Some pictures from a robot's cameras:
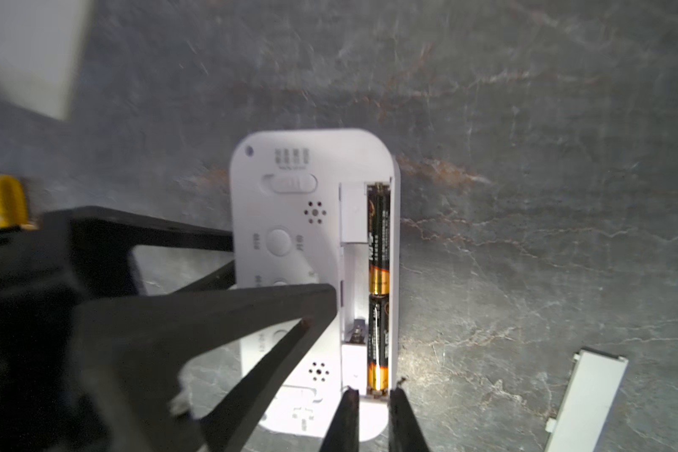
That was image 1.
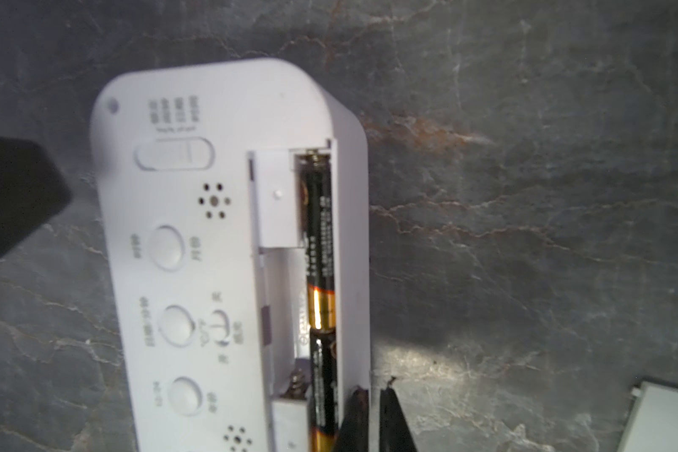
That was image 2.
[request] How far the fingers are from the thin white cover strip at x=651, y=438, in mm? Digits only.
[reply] 111
